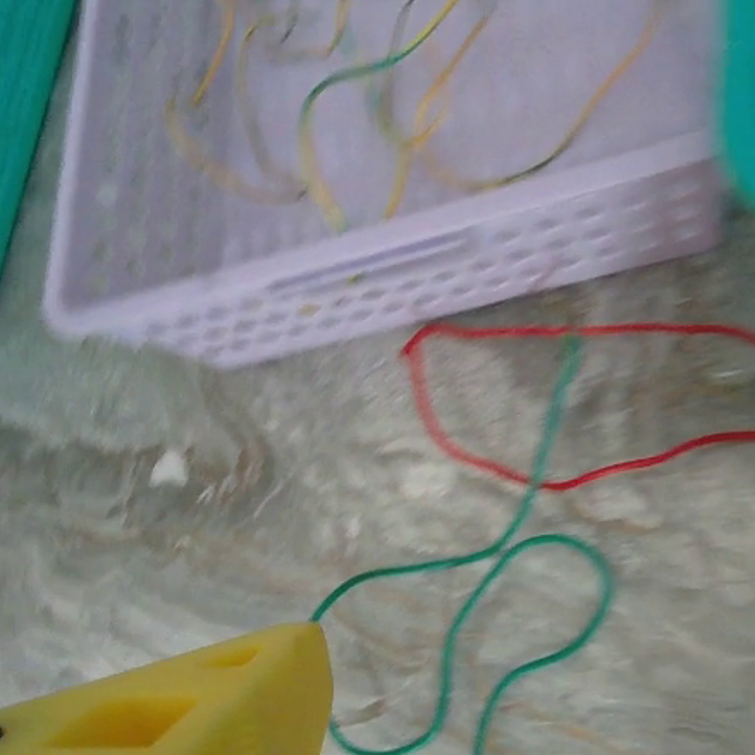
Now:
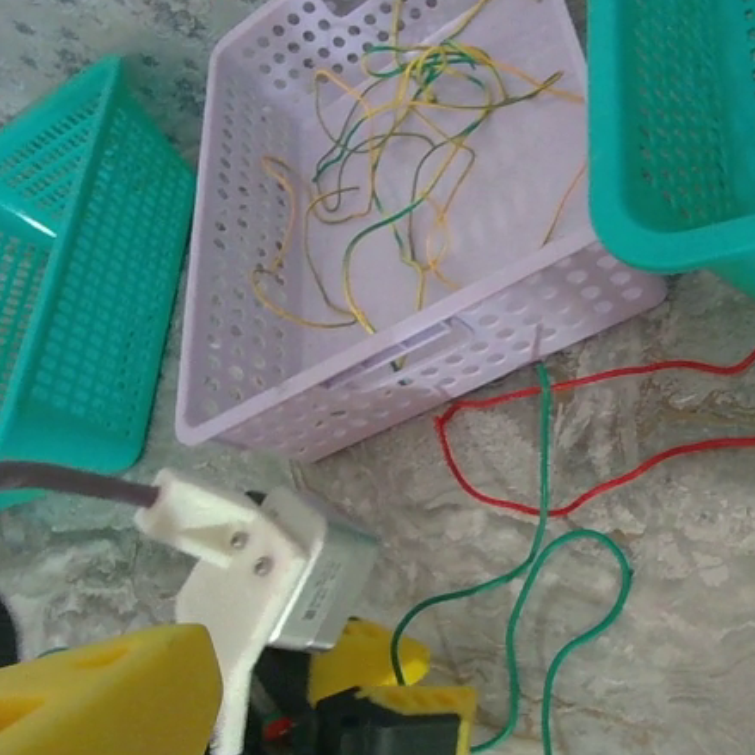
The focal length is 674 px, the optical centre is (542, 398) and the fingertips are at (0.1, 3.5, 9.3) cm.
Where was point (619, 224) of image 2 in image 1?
out of view
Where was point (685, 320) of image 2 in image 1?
[737, 275]
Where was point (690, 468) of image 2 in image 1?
[724, 460]
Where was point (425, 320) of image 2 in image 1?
[430, 226]
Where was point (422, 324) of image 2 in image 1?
[425, 230]
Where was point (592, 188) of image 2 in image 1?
[726, 95]
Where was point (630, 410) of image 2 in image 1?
[655, 374]
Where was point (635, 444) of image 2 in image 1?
[657, 418]
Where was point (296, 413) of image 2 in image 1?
[224, 315]
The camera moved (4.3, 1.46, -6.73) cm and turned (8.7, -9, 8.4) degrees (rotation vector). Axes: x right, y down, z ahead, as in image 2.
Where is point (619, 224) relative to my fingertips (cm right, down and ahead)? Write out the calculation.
In image 1: out of view, so can't triangulate
Depth by eye ≈ 22.2 cm
Right of the camera = (x − centre x) × depth ÷ focal length = (619 − 542) × 22.2 ÷ 674 = 2.5 cm
Down from the camera = (y − centre y) × depth ÷ focal length = (224 − 398) × 22.2 ÷ 674 = -5.7 cm
From the fingertips = (right, down, depth) − fingertips = (2.5, -5.7, 22.2) − (0.1, 3.5, 9.3) = (2.4, -9.2, 12.9) cm
Would the fingertips close on that exact spot? no
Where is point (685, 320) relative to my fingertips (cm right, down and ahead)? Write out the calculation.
In image 1: (737, 275)
Lens distortion: small
Without the rotation = (737, 275) rotated by (-8.7, 9, -8.4) degrees = (839, 338)
Disparity in x = 839 − 685 = 154 px
Pixels from centre = 839 − 542 = 297 px
Depth = (focal length × move right − pixels from centre × move ahead) ÷ disparity = (674 × 4.3 − 297 × (-6.73)) ÷ 154 = (2898.2 − (-1998.81)) ÷ 154 = 4897.01 ÷ 154 = 31.8 cm
Right of the camera = (x − centre x) × depth ÷ focal length = (685 − 542) × 31.8 ÷ 674 = 6.7 cm
Down from the camera = (y − centre y) × depth ÷ focal length = (320 − 398) × 31.8 ÷ 674 = -3.7 cm
From the fingertips = (right, down, depth) − fingertips = (6.7, -3.7, 31.8) − (0.1, 3.5, 9.3) = (6.6, -7.2, 22.5) cm
Would the fingertips close on that exact spot? no
